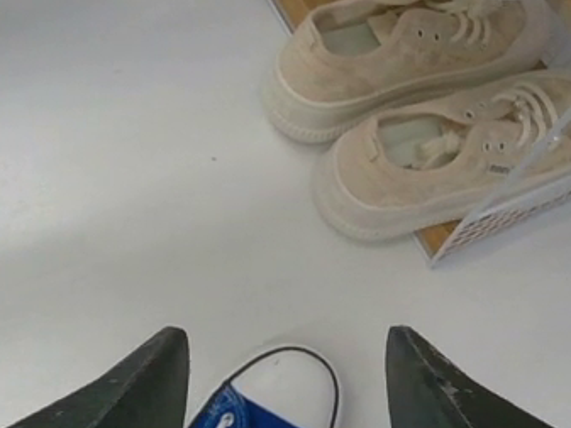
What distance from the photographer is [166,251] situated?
1.600ft

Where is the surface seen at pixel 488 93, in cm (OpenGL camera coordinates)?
(14.7, 8.6, -48.1)

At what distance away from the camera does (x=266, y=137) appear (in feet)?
1.76

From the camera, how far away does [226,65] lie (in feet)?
1.85

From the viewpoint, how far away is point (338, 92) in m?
0.48

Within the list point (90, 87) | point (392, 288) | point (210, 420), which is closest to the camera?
point (210, 420)

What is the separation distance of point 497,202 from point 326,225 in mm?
127

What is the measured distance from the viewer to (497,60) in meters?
0.52

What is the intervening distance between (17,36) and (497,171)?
15.57 inches

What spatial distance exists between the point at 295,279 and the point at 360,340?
0.07m

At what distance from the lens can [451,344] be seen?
479 millimetres

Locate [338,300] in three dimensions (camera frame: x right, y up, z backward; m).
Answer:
(0.039, -0.064, -0.485)

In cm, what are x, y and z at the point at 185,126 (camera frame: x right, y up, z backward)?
(-7.9, 6.9, -53.5)

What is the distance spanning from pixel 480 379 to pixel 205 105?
30.1 centimetres

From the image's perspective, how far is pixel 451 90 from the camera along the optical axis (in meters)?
0.53

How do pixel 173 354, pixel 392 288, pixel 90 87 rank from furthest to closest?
pixel 90 87 → pixel 392 288 → pixel 173 354

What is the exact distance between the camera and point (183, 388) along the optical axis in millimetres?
140

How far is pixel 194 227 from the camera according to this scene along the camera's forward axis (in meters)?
0.50

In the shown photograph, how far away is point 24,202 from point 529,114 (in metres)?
0.37

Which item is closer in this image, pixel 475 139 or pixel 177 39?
pixel 475 139

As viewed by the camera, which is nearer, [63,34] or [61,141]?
[61,141]

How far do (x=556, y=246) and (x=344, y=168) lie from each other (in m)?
0.20
